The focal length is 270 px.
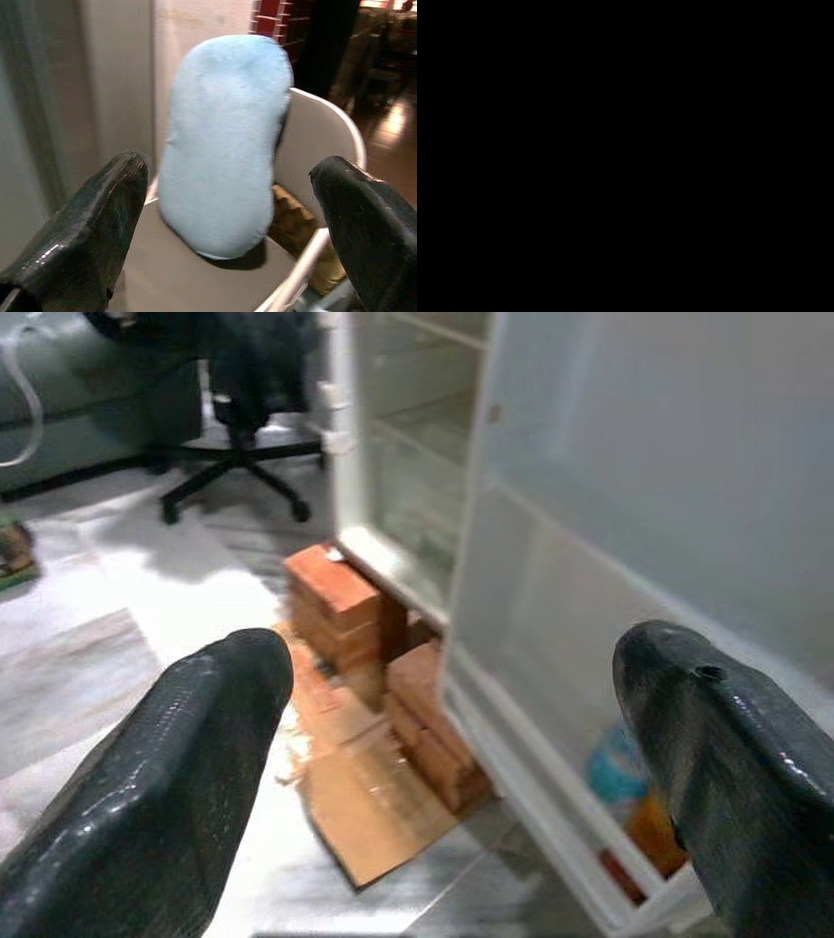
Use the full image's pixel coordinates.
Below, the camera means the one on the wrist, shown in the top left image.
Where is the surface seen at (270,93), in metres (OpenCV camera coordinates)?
(0.104, -0.106, 0.440)

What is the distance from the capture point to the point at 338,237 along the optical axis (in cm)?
8.6

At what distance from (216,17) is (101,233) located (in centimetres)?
65.2

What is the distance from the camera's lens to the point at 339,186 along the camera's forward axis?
85mm

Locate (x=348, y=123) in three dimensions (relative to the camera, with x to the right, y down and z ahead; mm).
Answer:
(241, -56, 450)

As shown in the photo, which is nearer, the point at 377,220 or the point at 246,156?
the point at 377,220

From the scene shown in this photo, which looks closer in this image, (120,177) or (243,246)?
(120,177)

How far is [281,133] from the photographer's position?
0.49 m

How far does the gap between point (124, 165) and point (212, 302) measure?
19.03 inches

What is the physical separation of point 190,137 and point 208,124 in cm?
4.8

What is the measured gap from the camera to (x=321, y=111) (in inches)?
18.31

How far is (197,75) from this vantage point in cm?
52.7

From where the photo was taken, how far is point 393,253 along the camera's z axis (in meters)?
0.06

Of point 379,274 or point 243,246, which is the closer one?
point 379,274

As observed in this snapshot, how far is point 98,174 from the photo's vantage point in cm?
7.9

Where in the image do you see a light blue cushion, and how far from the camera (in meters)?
[221,143], 0.477 meters

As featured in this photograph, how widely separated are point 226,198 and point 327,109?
9.40 inches

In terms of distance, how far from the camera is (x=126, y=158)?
0.294ft
